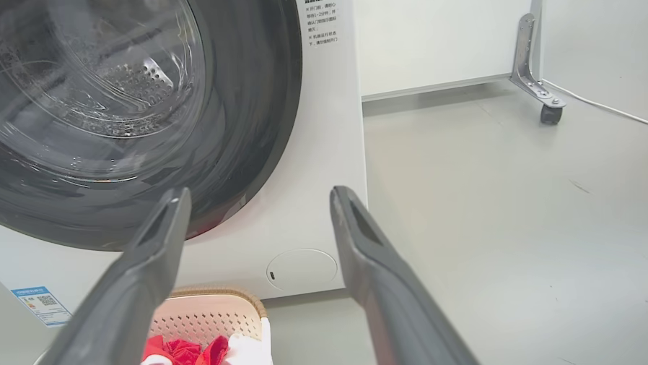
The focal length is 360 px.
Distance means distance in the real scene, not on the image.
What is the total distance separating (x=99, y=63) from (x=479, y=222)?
2.352 feet

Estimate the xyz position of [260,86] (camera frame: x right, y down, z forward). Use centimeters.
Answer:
(-6.7, -10.1, 37.1)

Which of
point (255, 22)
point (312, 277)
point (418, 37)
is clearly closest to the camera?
point (255, 22)

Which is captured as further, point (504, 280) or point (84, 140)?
point (504, 280)

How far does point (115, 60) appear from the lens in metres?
0.387

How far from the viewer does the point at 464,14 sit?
98.5cm

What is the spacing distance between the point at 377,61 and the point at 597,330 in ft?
2.562

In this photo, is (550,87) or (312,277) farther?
(550,87)

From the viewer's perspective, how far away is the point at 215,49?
0.355m

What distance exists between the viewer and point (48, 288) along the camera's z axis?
0.517m

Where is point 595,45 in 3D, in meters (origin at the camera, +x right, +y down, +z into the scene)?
(0.926, -0.471, 1.342)

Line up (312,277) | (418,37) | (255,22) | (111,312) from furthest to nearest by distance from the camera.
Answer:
(418,37) → (312,277) → (255,22) → (111,312)

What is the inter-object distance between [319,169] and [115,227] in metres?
0.278

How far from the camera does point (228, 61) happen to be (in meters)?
0.360

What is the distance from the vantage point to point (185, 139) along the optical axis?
0.412 m

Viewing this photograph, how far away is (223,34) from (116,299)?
332 mm

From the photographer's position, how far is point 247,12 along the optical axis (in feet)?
1.092

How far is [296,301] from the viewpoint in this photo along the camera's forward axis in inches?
25.46

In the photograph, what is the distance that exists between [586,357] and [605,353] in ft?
0.089

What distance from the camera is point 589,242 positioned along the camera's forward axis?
0.687 meters

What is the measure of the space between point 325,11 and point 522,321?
0.526 metres

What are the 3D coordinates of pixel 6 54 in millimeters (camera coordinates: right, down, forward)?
(-365, -149, 361)

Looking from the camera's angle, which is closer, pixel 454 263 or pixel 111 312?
pixel 111 312
